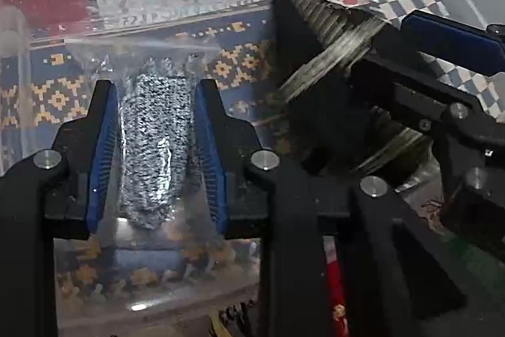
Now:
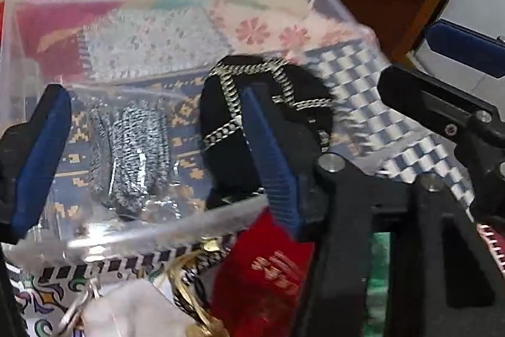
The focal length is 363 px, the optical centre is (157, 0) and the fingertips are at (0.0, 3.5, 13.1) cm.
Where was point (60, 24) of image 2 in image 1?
out of view
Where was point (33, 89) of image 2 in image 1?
[14, 47]
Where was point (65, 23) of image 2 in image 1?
out of view
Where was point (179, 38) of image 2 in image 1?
out of view
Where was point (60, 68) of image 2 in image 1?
[60, 13]
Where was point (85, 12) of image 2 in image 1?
out of view
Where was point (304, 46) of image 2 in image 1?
out of view
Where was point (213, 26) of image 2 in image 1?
out of view
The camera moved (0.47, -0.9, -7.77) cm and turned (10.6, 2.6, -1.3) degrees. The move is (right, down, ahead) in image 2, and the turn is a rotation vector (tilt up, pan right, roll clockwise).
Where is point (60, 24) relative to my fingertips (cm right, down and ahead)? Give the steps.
Match in image 1: out of view, so can't triangulate
Estimated depth: about 25.0 cm
Right of the camera: about -6.9 cm
Down from the camera: about 1.7 cm
From the fingertips = (right, down, depth) - fingertips = (-6.9, 1.7, 25.0) - (0.0, 3.5, 13.1) = (-6.9, -1.8, 11.9) cm
Between the fingers? no
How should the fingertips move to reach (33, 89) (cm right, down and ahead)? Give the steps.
Match in image 1: (14, 47)
Lens distortion: small
With the camera's turn undone = (14, 47) rotated by (-10.6, -2.6, 1.3) degrees = (-14, 116)
Disparity in x = -14 - 33 = -47 px
Pixels from centre = -14 - 157 = -171 px
Depth = (focal length * move right - pixels from centre * move ahead) / disparity = (363 * 0.47 - (-171) * (-7.77)) / (-47) = (170.61 - 1328.67) / (-47) = -1158.06 / (-47) = 24.6 cm
Right of the camera: about -9.0 cm
Down from the camera: about 6.5 cm
From the fingertips = (right, down, depth) - fingertips = (-9.0, 6.5, 24.6) - (0.0, 3.5, 13.1) = (-9.0, 3.0, 11.5) cm
Between the fingers? no
